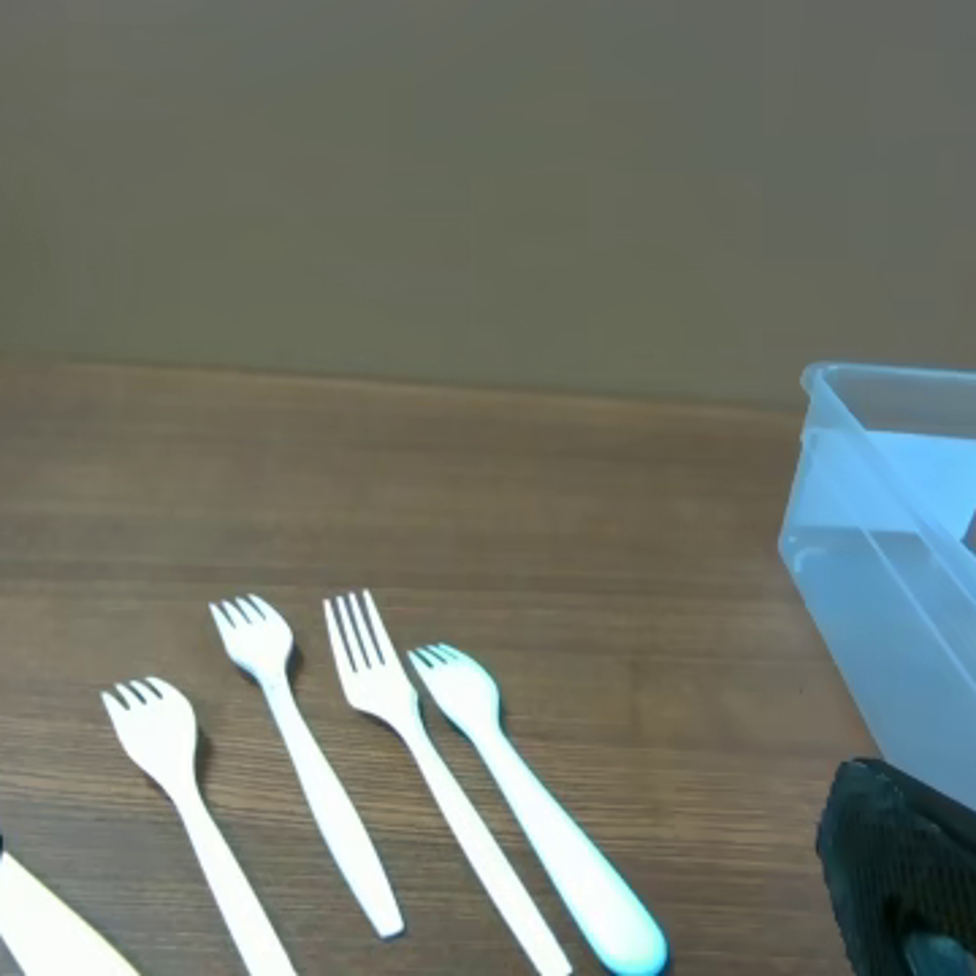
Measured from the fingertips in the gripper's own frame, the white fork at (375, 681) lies 16 mm to the left, 152 mm down and 213 mm forward.
